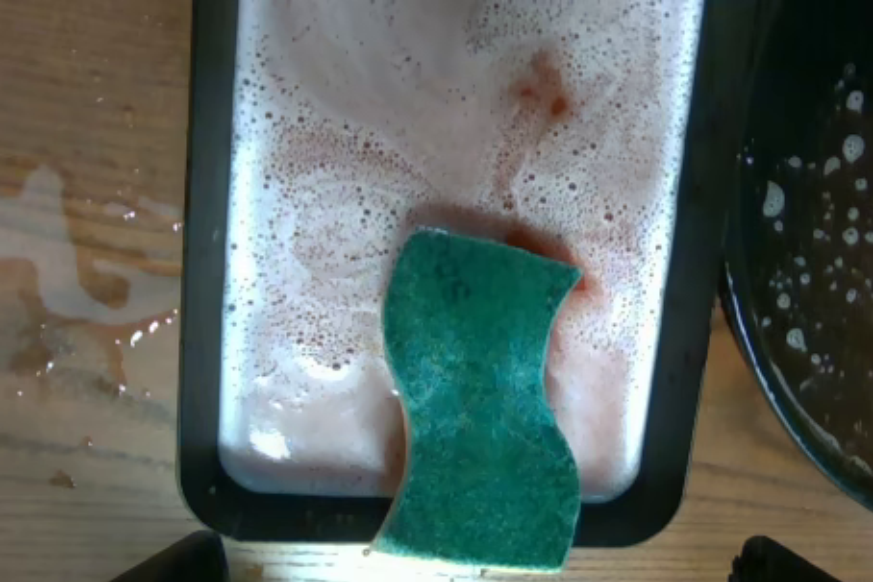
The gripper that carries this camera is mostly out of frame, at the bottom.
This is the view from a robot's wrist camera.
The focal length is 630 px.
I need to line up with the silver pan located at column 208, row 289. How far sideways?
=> Something like 0.102m left.
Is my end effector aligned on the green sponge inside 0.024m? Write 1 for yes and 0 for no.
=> 0
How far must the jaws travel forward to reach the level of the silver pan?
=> Approximately 0.146m.
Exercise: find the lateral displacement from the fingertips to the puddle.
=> It's 0.165m left.
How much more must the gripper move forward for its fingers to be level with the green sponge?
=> About 0.126m.
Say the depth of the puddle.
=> It's about 0.228m away.
